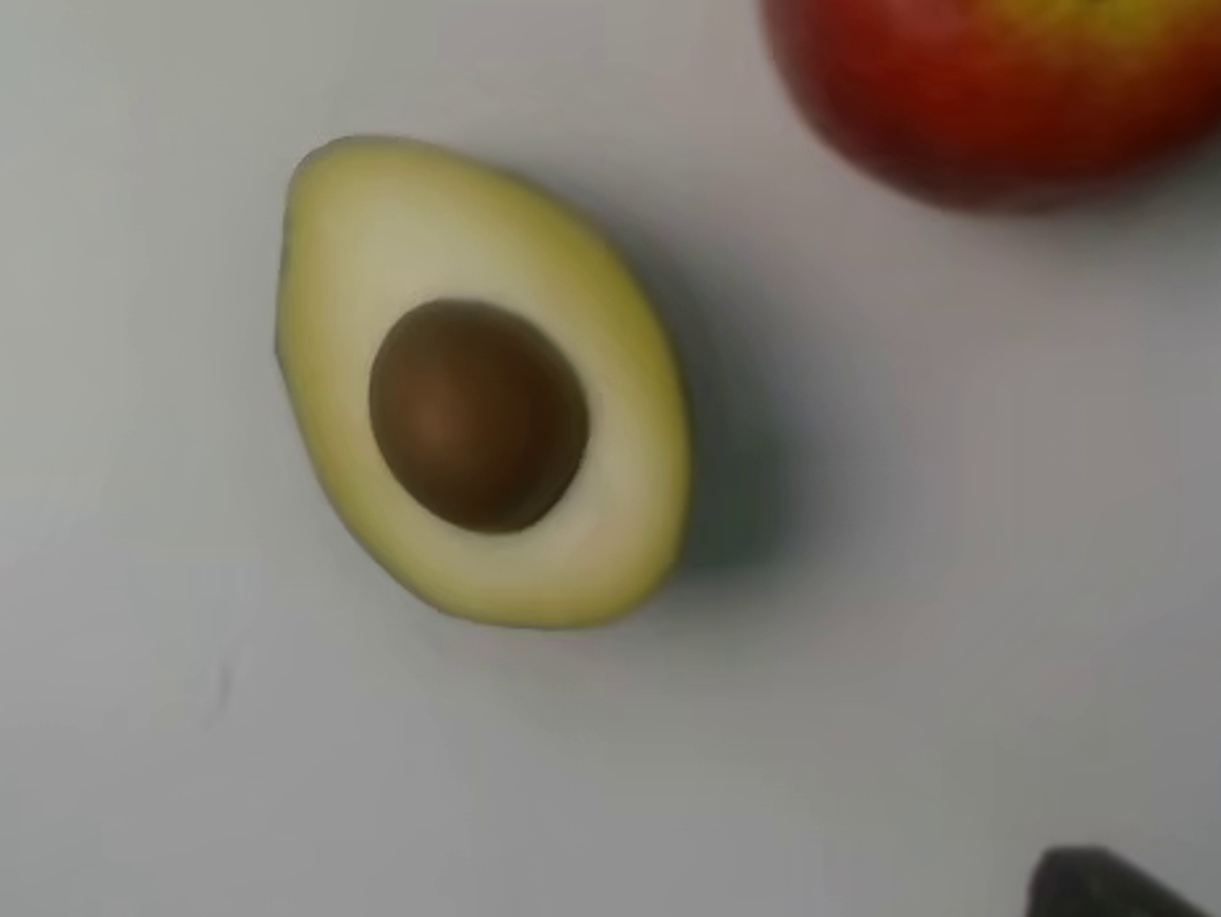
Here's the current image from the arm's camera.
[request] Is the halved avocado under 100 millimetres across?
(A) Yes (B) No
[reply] A
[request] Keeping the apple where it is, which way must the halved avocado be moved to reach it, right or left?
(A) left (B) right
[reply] B
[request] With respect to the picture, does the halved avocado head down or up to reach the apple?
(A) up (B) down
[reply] A
